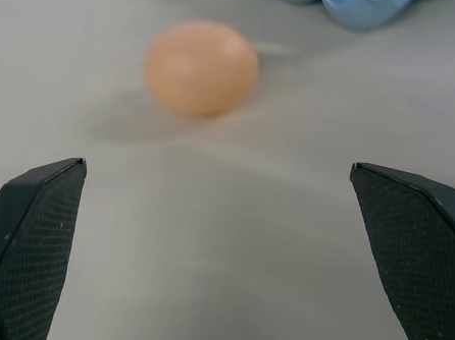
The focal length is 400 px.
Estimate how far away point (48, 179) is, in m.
0.080
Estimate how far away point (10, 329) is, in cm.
6.1
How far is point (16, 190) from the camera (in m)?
0.074
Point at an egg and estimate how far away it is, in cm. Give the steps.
Pixel: (201, 67)
Endpoints: (143, 69), (258, 69)
Apparent size = 258 - 143 = 115 px
Physical size ≈ 4.9 cm
Depth = focal length · physical size / apparent size = 400 · 4.9 / 115 = 17.0 cm
